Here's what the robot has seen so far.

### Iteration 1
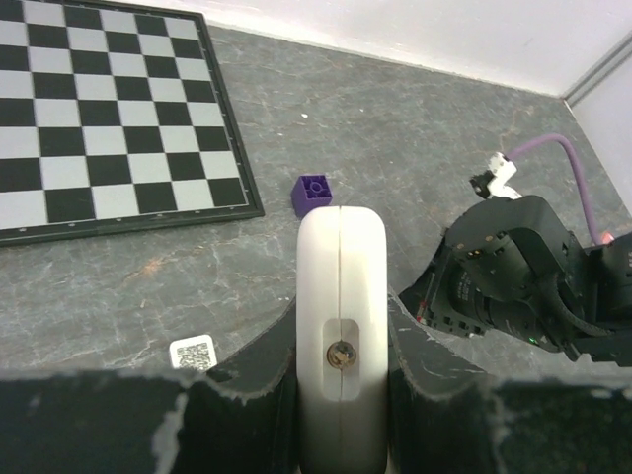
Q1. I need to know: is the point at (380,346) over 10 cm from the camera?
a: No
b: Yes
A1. a

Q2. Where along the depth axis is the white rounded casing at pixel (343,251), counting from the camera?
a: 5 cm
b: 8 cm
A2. b


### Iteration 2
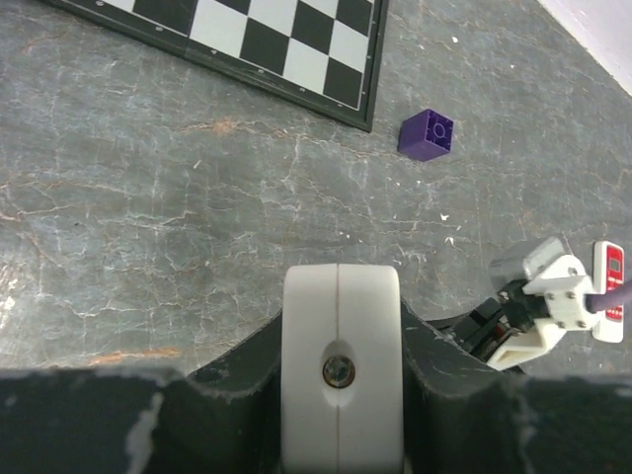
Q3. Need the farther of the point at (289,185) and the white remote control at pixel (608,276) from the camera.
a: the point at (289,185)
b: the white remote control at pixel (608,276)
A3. b

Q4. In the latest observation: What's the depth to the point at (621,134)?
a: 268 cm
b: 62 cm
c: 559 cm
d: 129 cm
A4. b

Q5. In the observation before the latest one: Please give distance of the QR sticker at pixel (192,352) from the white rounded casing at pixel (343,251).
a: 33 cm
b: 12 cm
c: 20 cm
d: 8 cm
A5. a


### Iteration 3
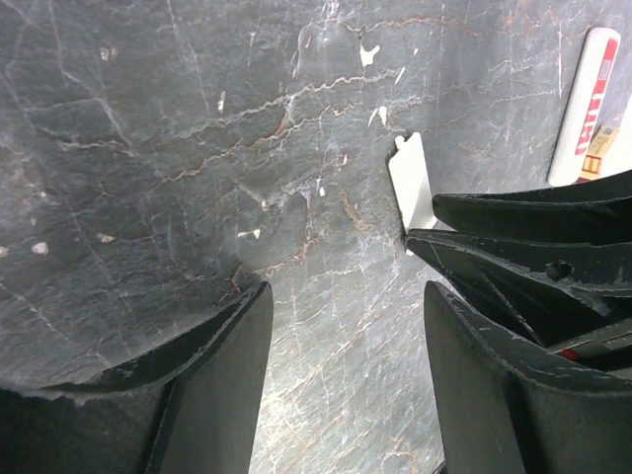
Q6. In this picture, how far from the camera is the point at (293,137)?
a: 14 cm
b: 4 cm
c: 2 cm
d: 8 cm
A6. a

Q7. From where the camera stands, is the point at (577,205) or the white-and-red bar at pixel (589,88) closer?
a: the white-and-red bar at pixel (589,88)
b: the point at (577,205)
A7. b

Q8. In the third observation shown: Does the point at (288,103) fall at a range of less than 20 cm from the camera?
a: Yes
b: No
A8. a

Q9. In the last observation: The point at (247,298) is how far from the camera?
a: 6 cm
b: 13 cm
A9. b

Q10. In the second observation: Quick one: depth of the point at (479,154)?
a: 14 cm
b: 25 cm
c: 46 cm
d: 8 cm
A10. c

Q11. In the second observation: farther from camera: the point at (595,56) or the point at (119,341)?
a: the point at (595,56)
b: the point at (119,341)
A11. a

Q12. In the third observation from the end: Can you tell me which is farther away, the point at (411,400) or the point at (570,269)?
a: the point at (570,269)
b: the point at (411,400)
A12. a

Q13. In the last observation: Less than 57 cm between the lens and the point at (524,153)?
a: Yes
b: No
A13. a

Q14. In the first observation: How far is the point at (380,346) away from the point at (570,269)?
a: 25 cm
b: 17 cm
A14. a

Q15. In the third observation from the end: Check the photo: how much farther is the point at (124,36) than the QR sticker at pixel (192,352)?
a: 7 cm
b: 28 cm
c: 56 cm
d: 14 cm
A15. d

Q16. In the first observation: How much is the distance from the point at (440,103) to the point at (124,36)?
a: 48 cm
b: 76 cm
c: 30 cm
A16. a

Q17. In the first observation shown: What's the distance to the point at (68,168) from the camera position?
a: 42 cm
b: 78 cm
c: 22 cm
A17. a

